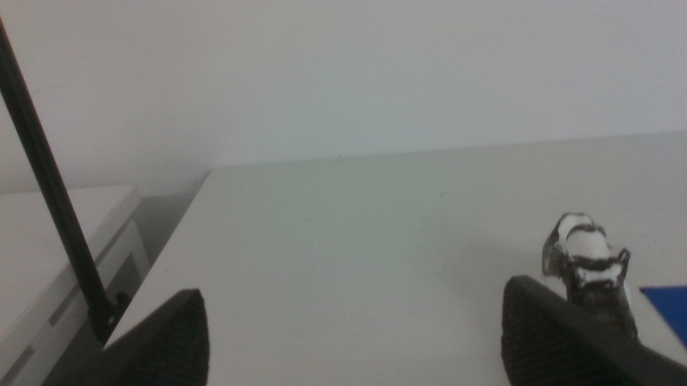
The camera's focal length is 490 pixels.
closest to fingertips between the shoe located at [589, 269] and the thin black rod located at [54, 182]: shoe
